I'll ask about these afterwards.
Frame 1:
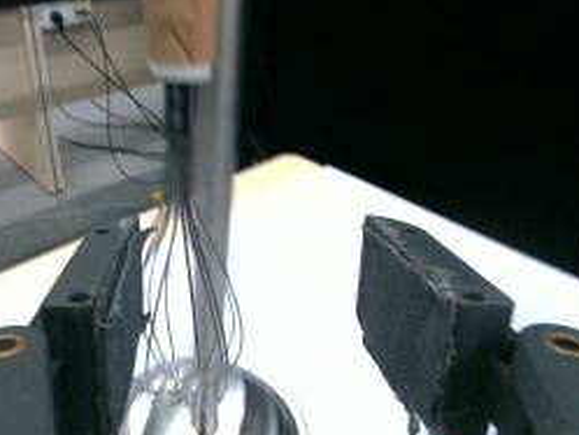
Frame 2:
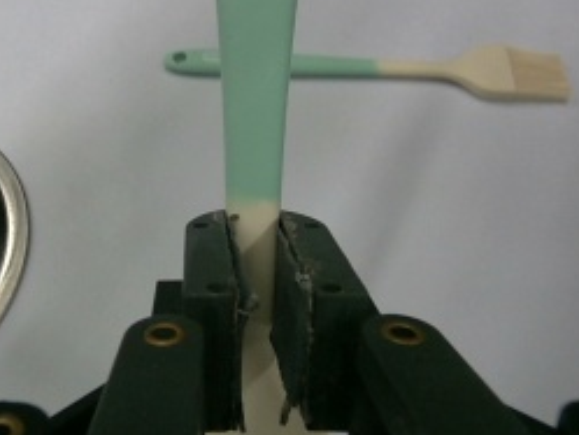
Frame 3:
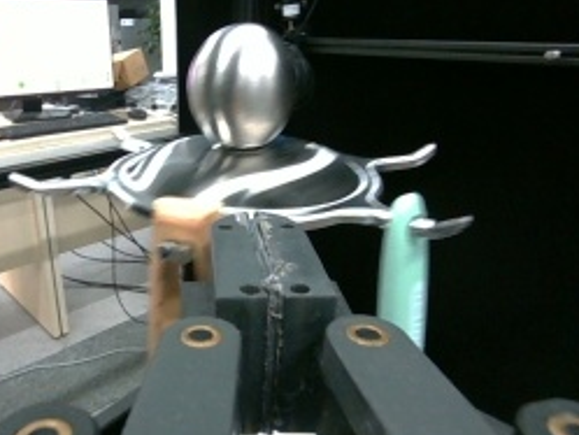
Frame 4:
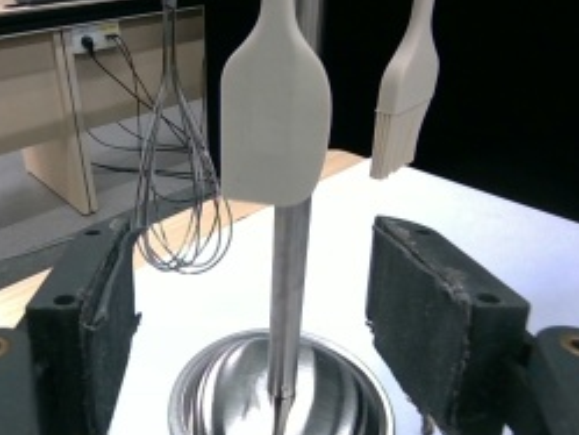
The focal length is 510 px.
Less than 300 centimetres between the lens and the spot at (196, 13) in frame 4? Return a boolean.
true
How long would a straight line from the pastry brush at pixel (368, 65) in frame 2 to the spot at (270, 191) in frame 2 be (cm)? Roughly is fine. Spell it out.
twenty centimetres
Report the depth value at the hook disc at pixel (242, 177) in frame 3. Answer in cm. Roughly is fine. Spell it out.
fourteen centimetres
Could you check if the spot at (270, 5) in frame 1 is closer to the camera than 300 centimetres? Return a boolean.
true
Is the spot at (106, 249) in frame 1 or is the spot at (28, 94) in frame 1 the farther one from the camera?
the spot at (28, 94) in frame 1
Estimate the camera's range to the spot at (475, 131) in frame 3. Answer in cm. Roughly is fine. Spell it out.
one hundred eighteen centimetres
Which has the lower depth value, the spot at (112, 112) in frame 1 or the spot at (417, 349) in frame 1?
the spot at (417, 349) in frame 1
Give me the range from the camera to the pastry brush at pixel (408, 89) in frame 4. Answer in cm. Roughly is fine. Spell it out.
twenty centimetres
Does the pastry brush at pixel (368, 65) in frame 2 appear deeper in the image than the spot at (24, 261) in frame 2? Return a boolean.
true
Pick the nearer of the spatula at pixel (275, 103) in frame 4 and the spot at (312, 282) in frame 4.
the spatula at pixel (275, 103) in frame 4
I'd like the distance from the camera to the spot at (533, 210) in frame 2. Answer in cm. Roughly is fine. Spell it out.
twenty-five centimetres
